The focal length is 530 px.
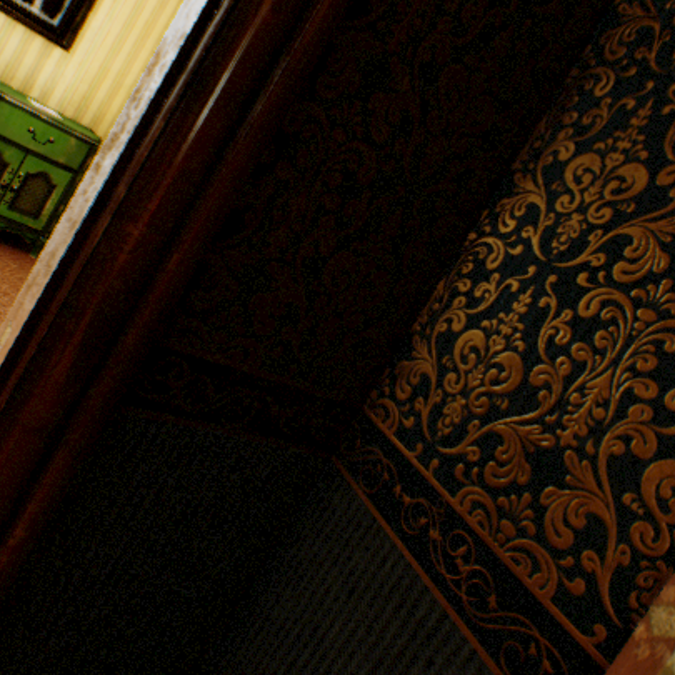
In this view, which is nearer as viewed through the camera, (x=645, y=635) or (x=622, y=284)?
(x=645, y=635)

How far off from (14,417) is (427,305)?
103 cm

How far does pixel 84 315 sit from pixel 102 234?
0.16 meters

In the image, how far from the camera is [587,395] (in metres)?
1.15

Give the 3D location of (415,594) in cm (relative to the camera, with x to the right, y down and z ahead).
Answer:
(18, 58, 133)

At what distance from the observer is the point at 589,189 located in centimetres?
127

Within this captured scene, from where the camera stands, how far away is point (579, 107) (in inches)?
52.9

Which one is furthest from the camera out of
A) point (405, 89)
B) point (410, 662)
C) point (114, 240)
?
point (410, 662)

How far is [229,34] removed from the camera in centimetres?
93

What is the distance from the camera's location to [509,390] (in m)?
1.29

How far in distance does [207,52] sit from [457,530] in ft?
3.79

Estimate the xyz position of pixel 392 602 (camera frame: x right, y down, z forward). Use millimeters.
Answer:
(134, 614, 1375)

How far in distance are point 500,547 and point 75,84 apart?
549 cm

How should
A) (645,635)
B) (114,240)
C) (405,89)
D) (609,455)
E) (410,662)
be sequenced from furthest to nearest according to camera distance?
(410,662) > (405,89) > (609,455) > (114,240) > (645,635)

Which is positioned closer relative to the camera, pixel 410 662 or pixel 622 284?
pixel 622 284

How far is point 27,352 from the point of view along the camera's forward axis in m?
1.09

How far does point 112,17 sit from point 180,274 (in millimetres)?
5052

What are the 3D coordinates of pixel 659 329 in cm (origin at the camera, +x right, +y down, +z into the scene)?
(66, -3, 108)

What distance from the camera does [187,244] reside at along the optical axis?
1.03 metres

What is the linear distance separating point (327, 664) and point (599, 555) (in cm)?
76

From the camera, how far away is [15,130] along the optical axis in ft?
13.7

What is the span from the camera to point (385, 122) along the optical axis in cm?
120
